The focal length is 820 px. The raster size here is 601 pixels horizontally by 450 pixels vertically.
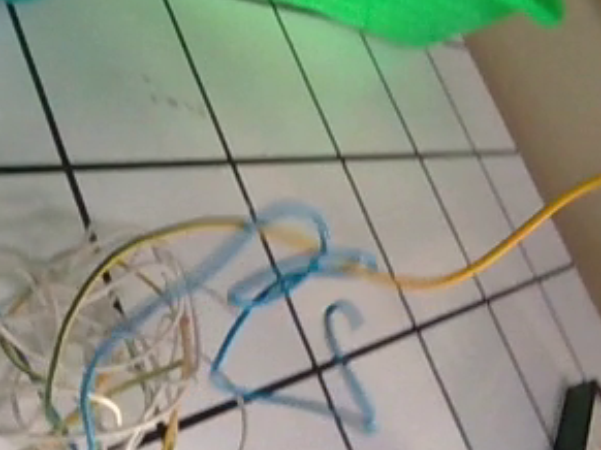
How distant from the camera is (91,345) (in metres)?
0.265

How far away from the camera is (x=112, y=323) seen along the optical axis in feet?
0.910

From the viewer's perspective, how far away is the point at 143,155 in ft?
1.072

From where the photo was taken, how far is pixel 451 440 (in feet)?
1.386

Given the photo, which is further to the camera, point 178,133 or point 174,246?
point 178,133

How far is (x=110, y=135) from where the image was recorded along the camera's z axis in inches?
12.41

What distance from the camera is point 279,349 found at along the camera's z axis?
0.345 meters

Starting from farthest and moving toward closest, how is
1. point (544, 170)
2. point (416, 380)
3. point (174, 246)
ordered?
point (544, 170)
point (416, 380)
point (174, 246)

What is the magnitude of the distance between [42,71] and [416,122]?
1.032ft

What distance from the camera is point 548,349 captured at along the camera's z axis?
0.572 meters

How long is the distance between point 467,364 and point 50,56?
28.8cm

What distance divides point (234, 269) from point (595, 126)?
494 millimetres

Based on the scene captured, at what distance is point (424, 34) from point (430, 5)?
5.7 centimetres

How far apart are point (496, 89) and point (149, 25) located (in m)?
0.479

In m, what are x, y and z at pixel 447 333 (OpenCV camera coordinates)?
(0.079, 0.059, 0.468)

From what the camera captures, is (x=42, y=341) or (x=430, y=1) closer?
(x=42, y=341)

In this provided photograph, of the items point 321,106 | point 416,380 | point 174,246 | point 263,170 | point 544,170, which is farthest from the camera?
point 544,170

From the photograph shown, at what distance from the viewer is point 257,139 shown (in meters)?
0.398

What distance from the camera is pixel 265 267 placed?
0.361 m

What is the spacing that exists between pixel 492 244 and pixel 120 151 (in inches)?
12.91

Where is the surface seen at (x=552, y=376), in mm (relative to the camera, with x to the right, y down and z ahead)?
(159, 97, 556)

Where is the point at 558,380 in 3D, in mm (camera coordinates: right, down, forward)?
(165, 101, 562)
